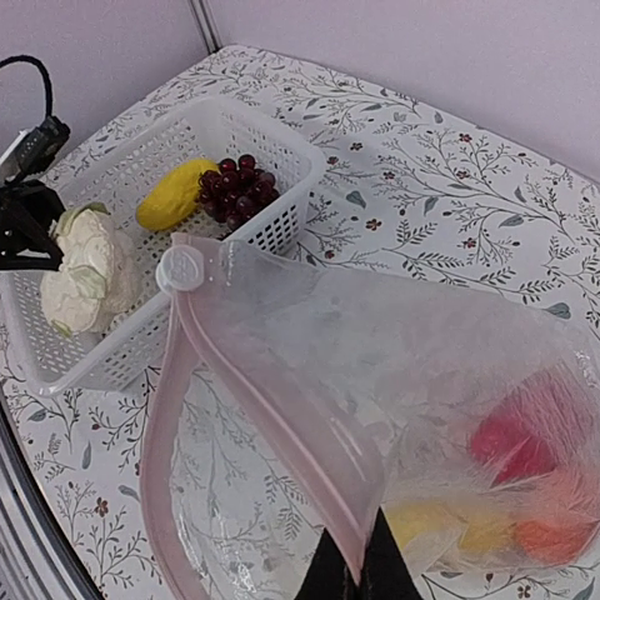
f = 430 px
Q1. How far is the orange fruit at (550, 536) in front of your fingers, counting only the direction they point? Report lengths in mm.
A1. 106 millimetres from the fingertips.

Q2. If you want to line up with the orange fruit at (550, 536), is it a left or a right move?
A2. Looks like right.

